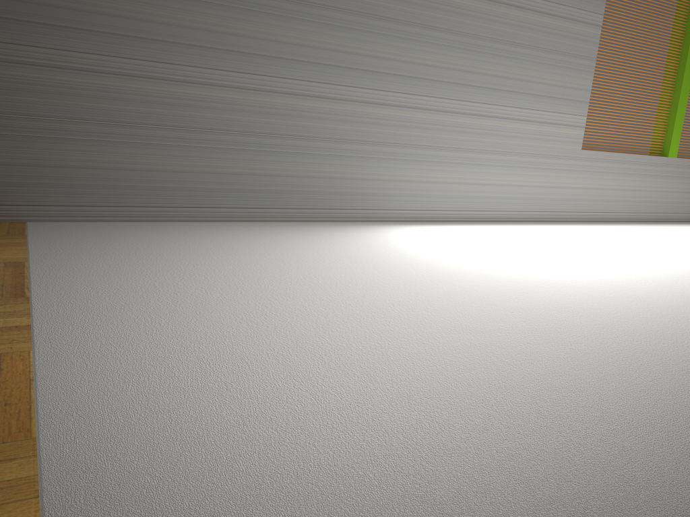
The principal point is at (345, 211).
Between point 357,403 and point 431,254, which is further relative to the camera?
point 431,254

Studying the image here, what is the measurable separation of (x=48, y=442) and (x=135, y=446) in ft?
0.62

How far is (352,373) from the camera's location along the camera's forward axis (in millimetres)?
1834

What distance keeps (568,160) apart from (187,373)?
4417 millimetres

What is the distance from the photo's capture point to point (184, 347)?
1895 millimetres

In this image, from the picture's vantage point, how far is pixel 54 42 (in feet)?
10.6

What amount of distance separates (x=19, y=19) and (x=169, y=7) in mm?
791

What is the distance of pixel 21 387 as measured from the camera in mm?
1551

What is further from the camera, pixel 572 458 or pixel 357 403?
pixel 357 403

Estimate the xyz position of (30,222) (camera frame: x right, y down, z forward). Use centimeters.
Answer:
(-176, 7, 334)

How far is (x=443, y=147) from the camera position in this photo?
4.61 metres

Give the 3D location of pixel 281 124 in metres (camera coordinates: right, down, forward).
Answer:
(-0.42, -0.57, 3.94)

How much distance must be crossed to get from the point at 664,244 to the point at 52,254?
4.39 m

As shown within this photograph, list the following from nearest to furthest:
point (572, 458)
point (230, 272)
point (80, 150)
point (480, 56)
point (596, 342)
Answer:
point (572, 458) → point (596, 342) → point (230, 272) → point (80, 150) → point (480, 56)

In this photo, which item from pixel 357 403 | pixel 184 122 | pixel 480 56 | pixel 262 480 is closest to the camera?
pixel 262 480

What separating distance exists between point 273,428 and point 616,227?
475cm

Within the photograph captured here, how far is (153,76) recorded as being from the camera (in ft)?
11.5

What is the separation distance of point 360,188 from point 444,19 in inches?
54.7

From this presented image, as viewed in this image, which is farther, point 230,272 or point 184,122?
point 184,122

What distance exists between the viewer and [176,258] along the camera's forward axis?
2908 mm

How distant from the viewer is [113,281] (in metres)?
2.47

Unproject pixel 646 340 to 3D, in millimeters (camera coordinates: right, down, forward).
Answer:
(1220, 527, 2410)

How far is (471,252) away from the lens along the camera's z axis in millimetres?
3728
